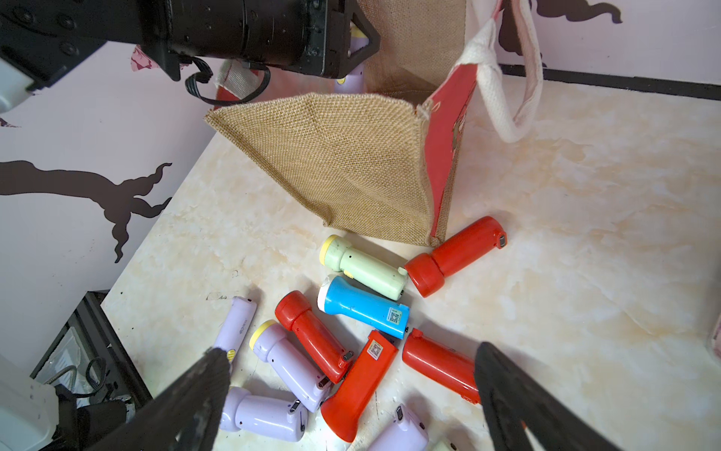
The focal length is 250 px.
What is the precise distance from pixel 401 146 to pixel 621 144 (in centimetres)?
31.8

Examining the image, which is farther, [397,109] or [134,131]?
[134,131]

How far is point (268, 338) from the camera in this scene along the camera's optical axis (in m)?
0.344

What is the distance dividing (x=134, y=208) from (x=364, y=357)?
0.629 m

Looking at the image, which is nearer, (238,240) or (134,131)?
(238,240)

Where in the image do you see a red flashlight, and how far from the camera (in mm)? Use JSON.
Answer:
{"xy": [440, 367], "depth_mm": 268}

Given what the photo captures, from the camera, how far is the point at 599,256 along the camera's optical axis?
0.280 meters

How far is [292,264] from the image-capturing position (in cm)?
41.6

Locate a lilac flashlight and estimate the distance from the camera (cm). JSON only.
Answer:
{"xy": [237, 324], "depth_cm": 38.0}

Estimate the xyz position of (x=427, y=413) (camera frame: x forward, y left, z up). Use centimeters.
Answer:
(28.7, -8.6, -20.8)

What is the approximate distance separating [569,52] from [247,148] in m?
0.468

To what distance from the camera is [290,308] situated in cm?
34.5

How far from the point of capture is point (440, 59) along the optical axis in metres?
0.354

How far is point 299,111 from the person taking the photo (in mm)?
190

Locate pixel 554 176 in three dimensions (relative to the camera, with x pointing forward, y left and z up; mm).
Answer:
(323, -261, 48)

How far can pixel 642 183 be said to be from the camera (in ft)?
0.947

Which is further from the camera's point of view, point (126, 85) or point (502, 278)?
point (126, 85)

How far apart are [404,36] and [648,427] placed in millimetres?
454

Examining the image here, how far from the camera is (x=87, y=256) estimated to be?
1.836 feet
